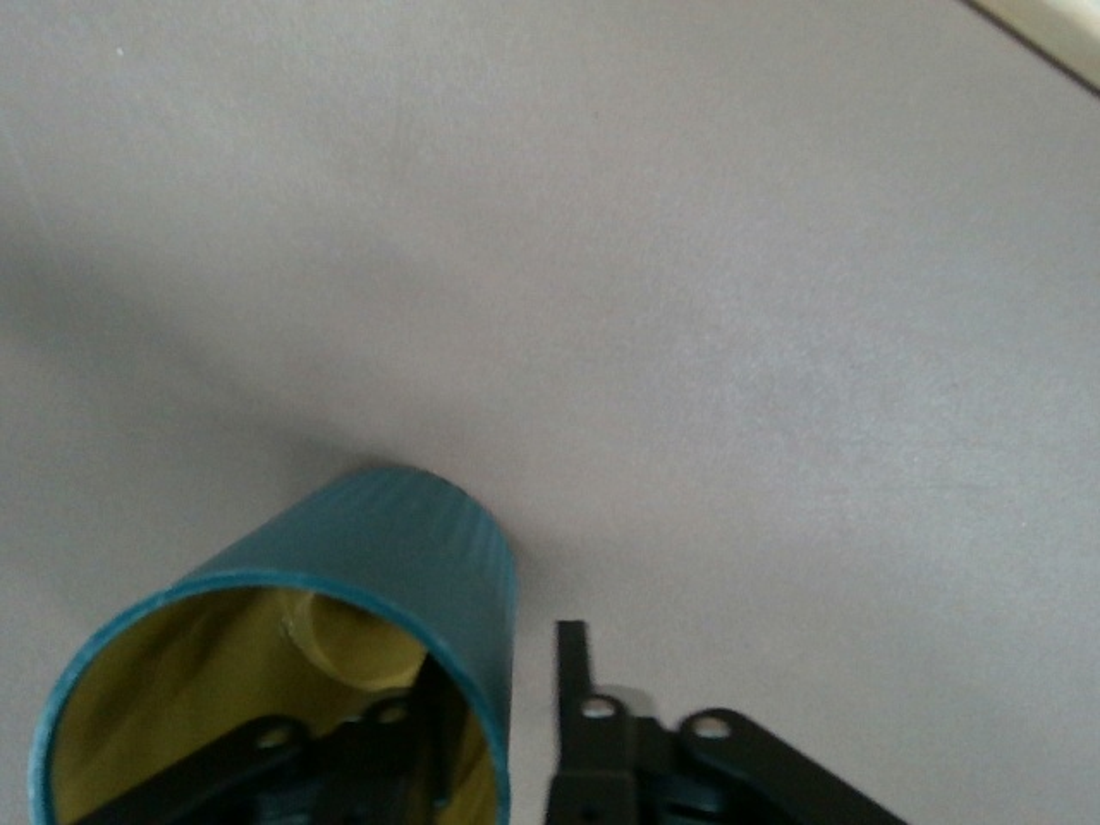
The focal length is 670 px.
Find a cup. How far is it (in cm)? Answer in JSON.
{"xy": [370, 550], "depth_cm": 13.7}
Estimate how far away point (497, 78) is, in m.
0.19
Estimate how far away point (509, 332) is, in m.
0.20
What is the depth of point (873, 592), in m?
0.21
